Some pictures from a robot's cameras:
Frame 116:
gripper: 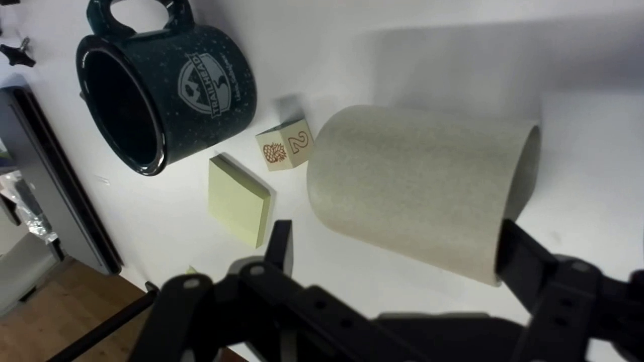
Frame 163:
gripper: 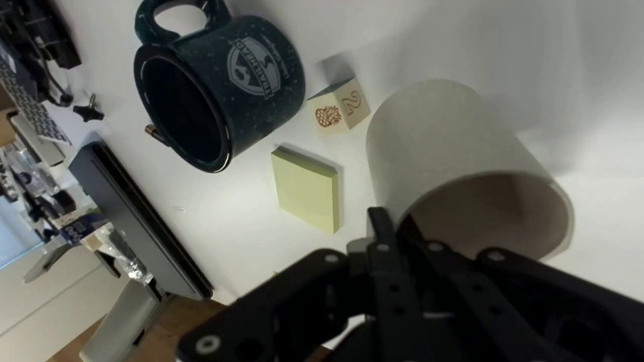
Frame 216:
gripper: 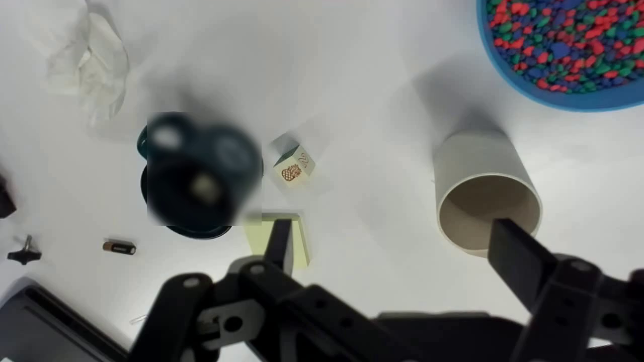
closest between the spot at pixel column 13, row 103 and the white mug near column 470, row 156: The white mug near column 470, row 156
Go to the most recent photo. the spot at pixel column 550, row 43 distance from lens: 29 centimetres
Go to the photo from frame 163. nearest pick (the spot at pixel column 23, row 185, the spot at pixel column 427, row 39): The spot at pixel column 427, row 39
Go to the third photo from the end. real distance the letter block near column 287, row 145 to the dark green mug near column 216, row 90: 7 centimetres
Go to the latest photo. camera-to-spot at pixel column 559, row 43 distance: 28 centimetres
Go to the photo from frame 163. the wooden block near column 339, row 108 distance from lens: 26 centimetres
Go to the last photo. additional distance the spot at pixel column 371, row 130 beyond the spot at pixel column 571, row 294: 29 centimetres
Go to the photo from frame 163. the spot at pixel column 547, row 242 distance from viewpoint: 16 centimetres
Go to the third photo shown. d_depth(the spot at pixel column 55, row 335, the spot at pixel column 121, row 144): 24 centimetres
